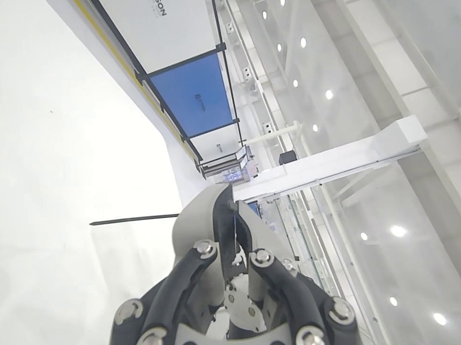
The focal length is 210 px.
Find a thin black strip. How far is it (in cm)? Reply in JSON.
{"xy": [221, 46], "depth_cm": 217.5}
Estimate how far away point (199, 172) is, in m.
3.887
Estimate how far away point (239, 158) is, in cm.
381.1
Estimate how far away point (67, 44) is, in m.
0.330
